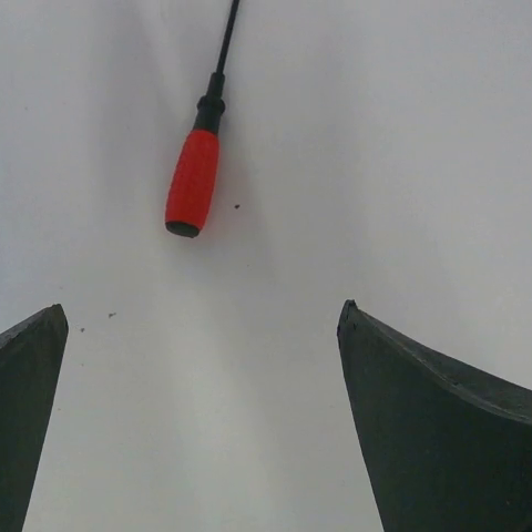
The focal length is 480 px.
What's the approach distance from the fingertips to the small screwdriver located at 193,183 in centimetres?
10.6cm
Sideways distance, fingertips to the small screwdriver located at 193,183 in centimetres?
left: 0.5cm
